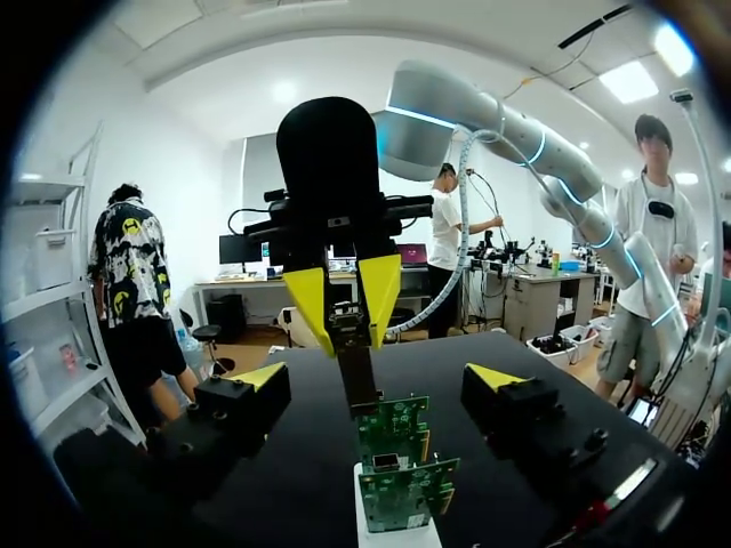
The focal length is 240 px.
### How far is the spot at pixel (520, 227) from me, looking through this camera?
286 centimeters

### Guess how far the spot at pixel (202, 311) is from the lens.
213 centimeters

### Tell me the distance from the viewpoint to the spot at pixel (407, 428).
19 centimeters

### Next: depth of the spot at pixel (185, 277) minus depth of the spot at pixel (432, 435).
158 centimeters

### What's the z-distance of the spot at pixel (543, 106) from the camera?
168 centimeters

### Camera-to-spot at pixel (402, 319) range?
224 centimeters

